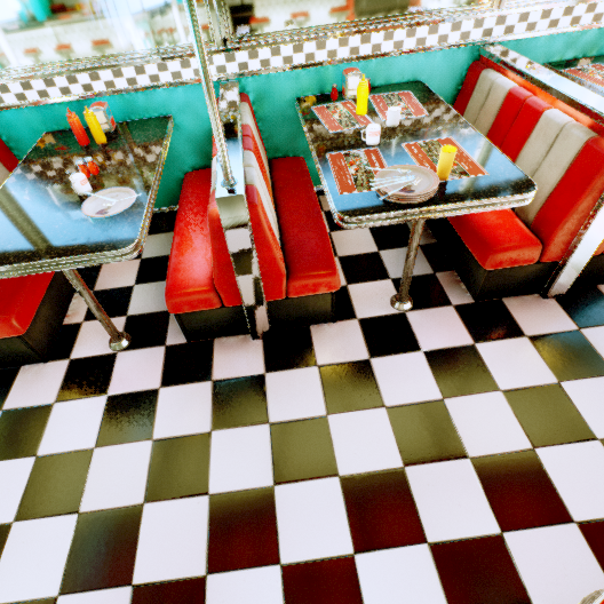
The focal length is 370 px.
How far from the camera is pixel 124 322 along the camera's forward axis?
2.64 metres

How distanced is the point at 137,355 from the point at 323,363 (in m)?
1.26

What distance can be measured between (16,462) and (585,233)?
347 cm

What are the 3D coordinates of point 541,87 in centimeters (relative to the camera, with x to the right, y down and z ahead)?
(147, -131, 235)

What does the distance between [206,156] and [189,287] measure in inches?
61.3

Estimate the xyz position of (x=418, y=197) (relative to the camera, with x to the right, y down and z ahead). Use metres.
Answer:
(0.55, -0.50, 1.80)

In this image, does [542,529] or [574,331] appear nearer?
[542,529]

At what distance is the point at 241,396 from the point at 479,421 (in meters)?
1.34

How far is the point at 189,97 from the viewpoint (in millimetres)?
2838

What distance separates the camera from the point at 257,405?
2.14 meters

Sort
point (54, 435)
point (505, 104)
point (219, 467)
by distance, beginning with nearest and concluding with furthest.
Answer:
point (219, 467) < point (54, 435) < point (505, 104)

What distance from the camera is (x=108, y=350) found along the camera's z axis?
2471mm

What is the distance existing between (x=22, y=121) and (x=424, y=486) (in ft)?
12.3

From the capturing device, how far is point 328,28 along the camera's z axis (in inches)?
105

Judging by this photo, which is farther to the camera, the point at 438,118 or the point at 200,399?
the point at 438,118

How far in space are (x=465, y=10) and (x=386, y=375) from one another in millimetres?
2671

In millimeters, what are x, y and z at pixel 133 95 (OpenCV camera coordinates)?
(-1296, -1572, 2766)

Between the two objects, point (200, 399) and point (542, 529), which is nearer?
point (542, 529)

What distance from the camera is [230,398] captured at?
2.18 meters

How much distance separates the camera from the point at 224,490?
183 cm

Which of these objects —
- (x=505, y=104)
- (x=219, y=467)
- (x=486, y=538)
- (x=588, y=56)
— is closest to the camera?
(x=486, y=538)

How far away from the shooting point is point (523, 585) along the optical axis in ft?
5.04

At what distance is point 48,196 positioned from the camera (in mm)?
2141
